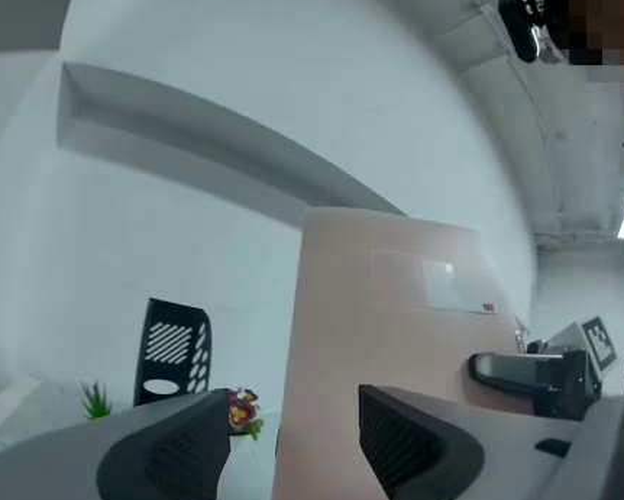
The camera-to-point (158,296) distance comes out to 45.9 cm.
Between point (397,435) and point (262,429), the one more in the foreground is point (397,435).
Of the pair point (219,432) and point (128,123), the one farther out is point (128,123).
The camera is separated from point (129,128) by 44.3 cm.
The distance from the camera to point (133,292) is 42.7 cm.
